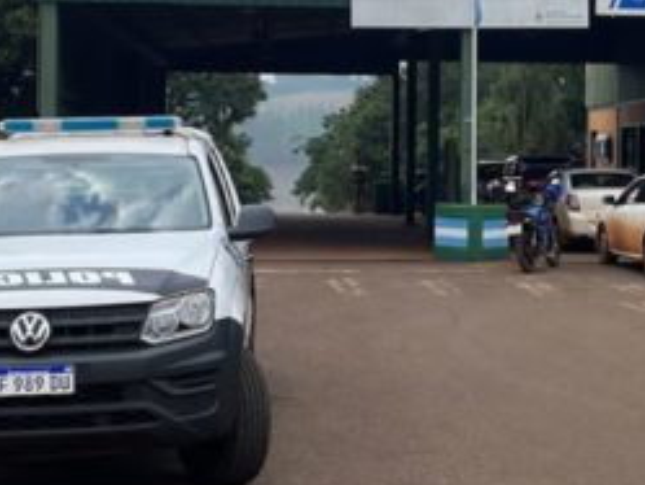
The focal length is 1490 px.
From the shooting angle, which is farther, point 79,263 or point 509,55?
point 509,55

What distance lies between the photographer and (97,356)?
6.91m

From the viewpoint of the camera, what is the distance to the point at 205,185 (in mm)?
8699

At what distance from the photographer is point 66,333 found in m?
6.92

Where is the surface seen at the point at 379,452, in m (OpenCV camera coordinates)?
(0.33, 1.20, 8.66)

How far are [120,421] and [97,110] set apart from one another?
30.7 metres

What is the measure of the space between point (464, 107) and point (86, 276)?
2072cm

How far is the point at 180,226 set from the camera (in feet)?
27.2

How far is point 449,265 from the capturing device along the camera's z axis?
2448 centimetres

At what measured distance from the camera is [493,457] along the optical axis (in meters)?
8.46

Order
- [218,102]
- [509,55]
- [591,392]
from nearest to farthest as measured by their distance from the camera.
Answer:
[591,392], [509,55], [218,102]

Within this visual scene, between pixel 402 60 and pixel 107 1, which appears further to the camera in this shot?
pixel 402 60

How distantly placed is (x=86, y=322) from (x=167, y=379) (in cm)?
45

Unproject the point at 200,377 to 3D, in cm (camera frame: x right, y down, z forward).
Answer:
(-56, 62, 701)

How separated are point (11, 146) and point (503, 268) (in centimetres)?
1537

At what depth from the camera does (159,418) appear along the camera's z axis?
6.94 meters

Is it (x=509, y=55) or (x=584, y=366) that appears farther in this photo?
(x=509, y=55)

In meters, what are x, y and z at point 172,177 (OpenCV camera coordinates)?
(-0.87, -0.38, 8.75)

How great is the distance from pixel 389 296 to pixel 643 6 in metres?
11.4

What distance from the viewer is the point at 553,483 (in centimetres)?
776

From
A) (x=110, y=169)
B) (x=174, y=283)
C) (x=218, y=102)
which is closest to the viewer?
(x=174, y=283)

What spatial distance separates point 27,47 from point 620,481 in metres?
30.1

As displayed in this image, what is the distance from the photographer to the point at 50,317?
691 centimetres
